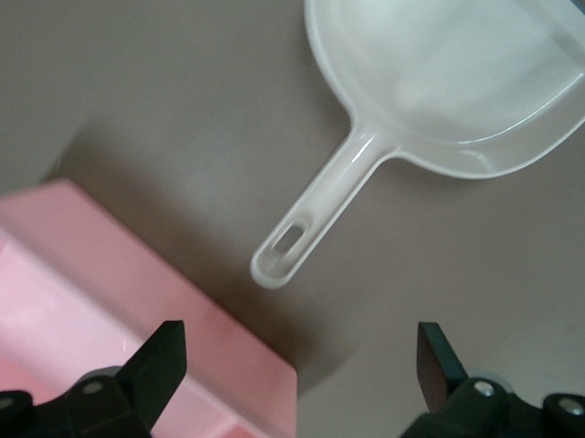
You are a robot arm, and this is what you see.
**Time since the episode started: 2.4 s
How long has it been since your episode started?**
2.4 seconds

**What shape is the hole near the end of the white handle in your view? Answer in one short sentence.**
It is an elongated slot.

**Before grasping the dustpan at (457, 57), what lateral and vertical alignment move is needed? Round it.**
11 centimetres to the right, then 16 centimetres up

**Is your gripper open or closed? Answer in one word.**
Open

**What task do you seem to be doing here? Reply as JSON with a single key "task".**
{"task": "reaching toward a white scoop-like item with a handle, possibly to pick it up"}

